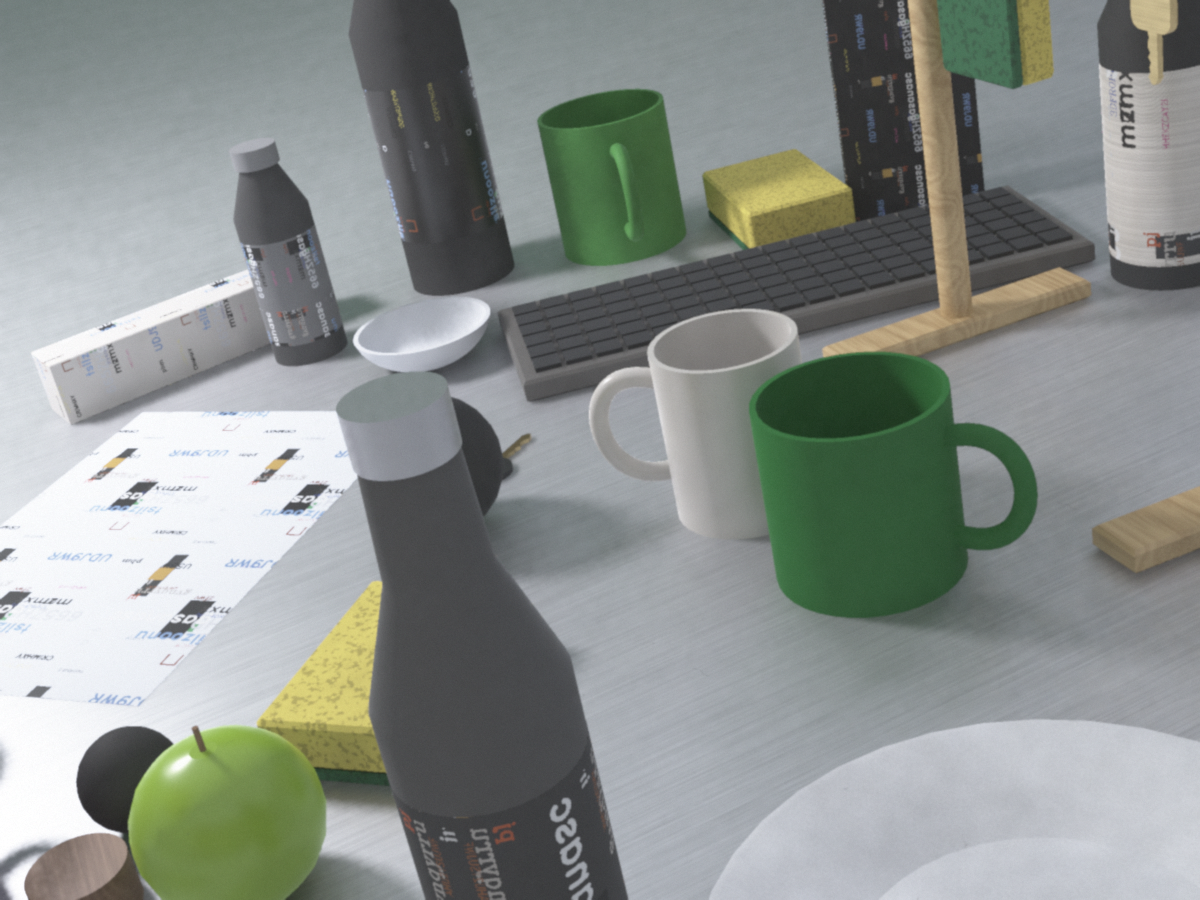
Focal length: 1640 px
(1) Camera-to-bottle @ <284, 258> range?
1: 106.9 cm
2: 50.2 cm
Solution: 1
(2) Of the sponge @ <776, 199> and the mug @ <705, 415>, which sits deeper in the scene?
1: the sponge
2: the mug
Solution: 1
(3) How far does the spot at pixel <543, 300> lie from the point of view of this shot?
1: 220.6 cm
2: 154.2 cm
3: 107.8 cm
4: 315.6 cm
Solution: 3
